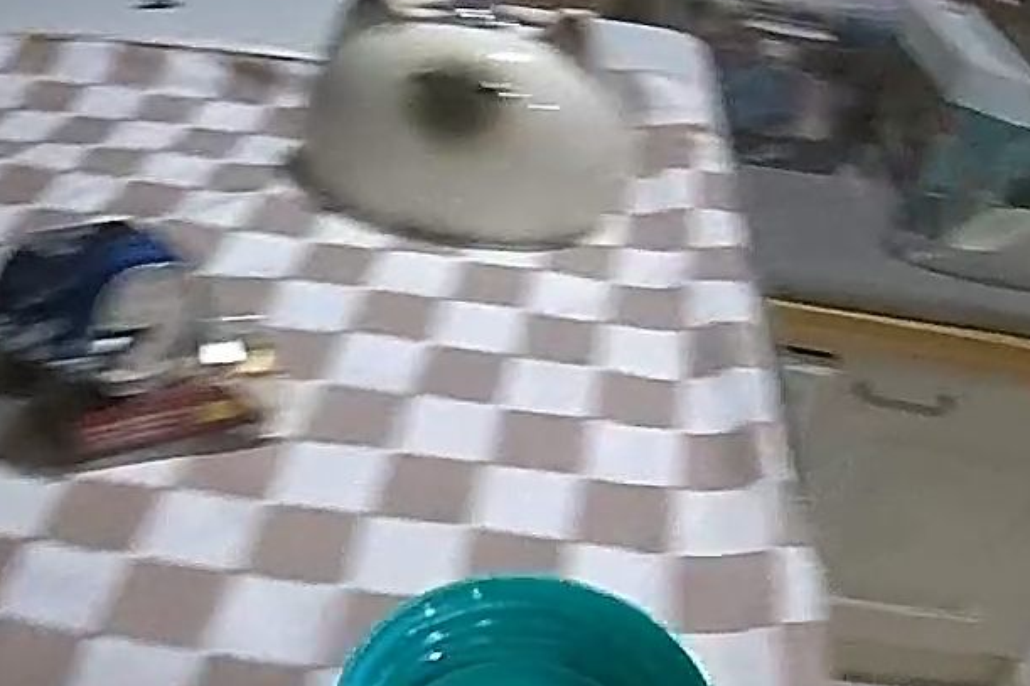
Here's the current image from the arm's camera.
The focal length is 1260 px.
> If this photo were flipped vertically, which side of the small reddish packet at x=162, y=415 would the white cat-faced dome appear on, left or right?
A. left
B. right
B
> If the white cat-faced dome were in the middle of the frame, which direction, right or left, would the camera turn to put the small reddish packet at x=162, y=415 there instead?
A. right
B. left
B
